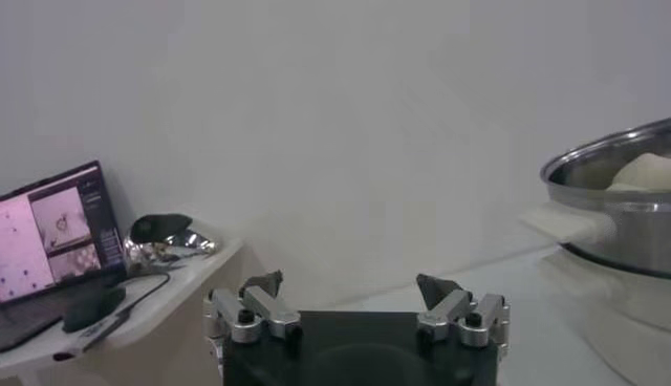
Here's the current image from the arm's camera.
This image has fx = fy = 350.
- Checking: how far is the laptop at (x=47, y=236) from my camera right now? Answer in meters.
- 0.772 m
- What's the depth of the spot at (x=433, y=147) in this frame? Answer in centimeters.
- 67.1 cm
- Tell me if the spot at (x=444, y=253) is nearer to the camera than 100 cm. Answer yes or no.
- Yes
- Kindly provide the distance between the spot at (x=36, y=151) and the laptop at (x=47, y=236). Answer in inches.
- 7.6 in
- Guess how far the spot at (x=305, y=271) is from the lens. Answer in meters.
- 0.752 m
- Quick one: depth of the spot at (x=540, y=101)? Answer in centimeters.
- 63.2 cm
